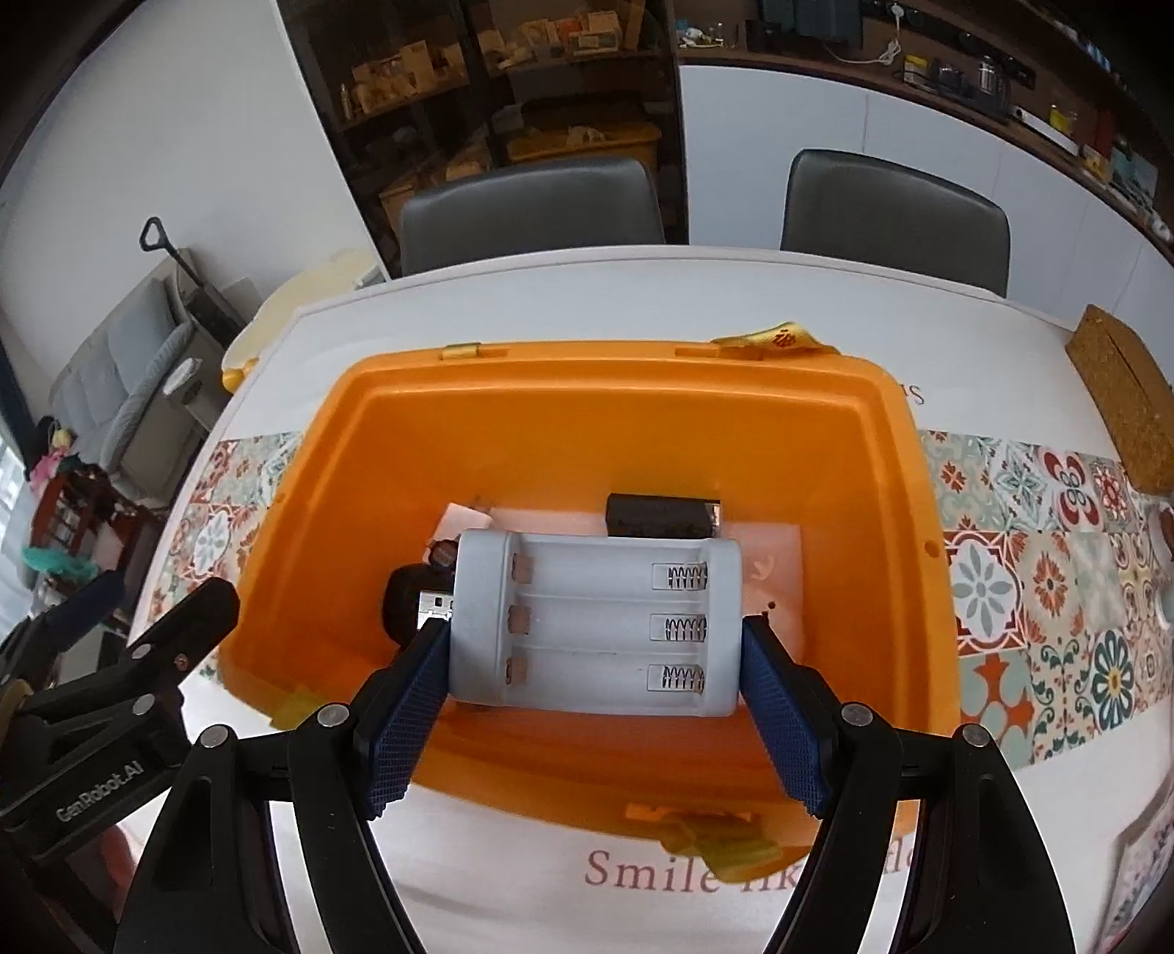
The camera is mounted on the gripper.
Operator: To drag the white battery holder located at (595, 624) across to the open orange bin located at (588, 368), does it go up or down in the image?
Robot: up
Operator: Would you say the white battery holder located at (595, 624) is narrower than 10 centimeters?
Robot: yes
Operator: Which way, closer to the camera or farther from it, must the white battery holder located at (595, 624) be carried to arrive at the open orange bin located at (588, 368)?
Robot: farther
